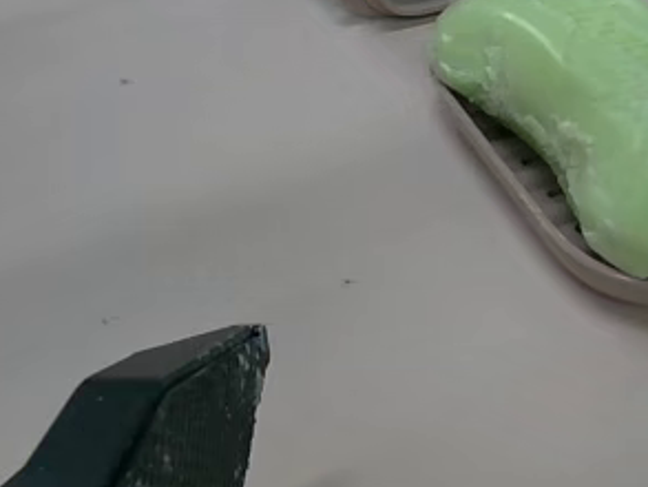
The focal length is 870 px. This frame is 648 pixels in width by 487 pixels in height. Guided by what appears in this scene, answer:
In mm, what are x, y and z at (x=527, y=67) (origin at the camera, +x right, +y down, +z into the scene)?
(40, -35, 169)

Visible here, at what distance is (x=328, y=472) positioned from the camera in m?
0.130

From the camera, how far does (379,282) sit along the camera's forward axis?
0.536 feet

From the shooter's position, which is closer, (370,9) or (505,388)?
(505,388)

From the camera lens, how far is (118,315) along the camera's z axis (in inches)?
6.52

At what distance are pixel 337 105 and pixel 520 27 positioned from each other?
5.4 centimetres

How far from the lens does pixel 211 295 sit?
166 millimetres

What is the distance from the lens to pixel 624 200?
138mm

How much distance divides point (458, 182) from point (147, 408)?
0.396 ft

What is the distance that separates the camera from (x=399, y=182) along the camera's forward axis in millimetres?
186

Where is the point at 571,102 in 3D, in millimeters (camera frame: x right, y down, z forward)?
(46, -26, 157)

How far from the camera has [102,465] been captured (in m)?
0.068

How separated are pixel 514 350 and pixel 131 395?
0.278 ft

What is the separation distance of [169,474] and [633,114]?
0.106 meters

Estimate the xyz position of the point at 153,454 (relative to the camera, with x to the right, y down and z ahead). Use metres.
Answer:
(-0.014, 0.017, 0.072)

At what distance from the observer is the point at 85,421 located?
7.4 cm

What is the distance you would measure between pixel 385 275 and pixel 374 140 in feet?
0.150

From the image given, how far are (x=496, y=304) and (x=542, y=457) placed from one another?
3.4 cm

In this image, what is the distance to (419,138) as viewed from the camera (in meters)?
0.198
